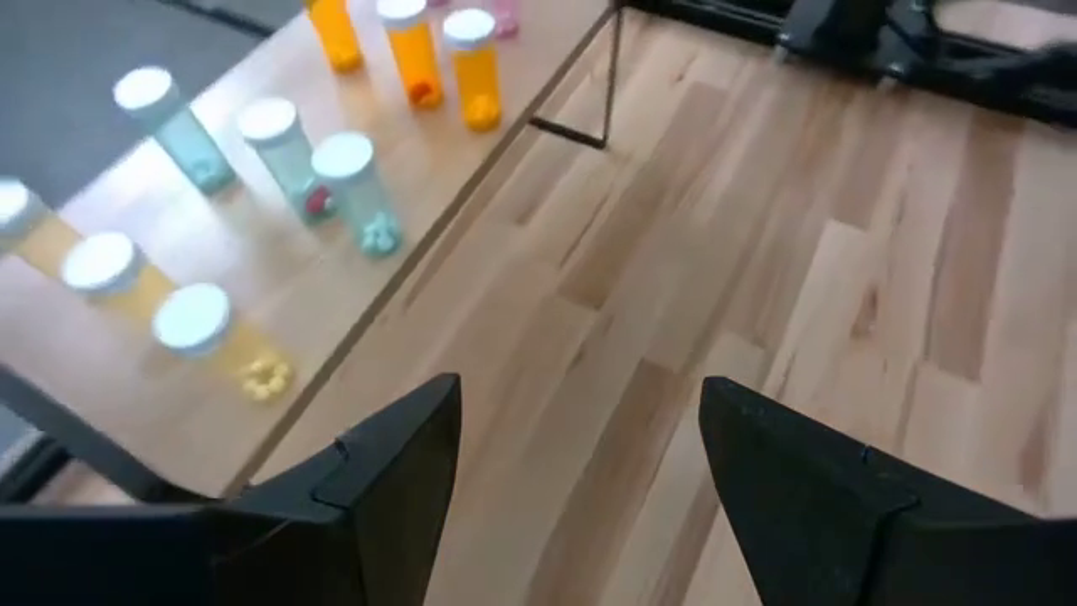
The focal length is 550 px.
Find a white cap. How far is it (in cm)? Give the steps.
Location: (192, 317)
Edges: (175, 350), (212, 284)
Apparent span = sqrt((212 - 175)**2 + (350 - 284)**2) = 76 px
Real span ~ 2.6 cm
Distance from the camera = focal length * real span / apparent span = 550 * 2.6 / 76 = 18.8 cm
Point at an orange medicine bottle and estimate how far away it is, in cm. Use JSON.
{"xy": [428, 95], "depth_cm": 32.7}
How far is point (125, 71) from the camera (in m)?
1.92
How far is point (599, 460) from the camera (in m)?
0.37
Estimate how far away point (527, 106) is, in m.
0.33
